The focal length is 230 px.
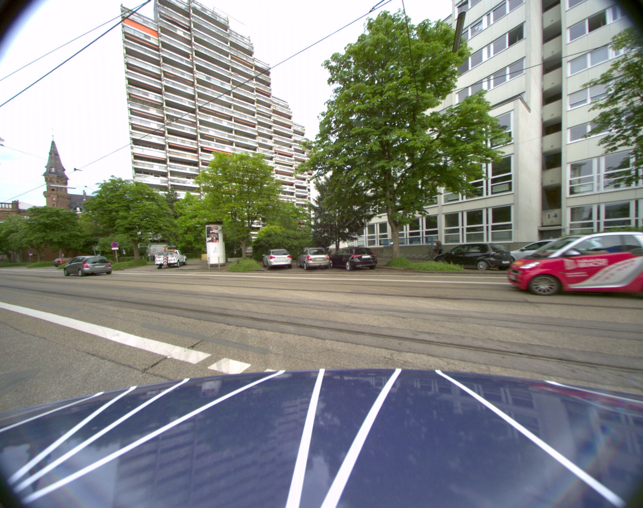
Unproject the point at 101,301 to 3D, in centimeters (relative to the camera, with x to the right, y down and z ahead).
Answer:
(-771, 155, 785)

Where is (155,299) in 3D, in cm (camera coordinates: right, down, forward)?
(-578, 148, 778)

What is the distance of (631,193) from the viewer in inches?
663

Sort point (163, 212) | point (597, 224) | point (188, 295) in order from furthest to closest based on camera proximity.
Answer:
point (163, 212) → point (597, 224) → point (188, 295)

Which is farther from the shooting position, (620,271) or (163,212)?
(163,212)

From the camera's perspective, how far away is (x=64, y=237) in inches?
1518

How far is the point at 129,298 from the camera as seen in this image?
817cm

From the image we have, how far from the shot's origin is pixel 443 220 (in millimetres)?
20923

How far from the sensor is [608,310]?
4829 mm

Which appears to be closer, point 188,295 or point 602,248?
point 602,248

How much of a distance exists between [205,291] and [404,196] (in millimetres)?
11573

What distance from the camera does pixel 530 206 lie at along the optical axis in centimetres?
1839

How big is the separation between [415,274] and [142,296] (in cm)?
1194

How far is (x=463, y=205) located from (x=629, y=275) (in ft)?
53.9

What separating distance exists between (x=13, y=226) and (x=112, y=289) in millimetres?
68092

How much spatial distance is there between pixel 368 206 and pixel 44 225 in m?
53.8

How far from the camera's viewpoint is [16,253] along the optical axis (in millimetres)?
60497

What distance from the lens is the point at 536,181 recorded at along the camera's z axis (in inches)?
781

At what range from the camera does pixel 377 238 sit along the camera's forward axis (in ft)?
89.2

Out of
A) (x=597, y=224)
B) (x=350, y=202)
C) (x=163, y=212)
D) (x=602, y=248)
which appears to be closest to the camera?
(x=602, y=248)

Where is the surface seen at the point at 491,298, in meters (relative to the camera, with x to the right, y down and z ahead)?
(4.61, 1.13, 6.18)

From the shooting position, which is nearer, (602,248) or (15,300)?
(602,248)

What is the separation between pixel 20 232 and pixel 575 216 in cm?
8641
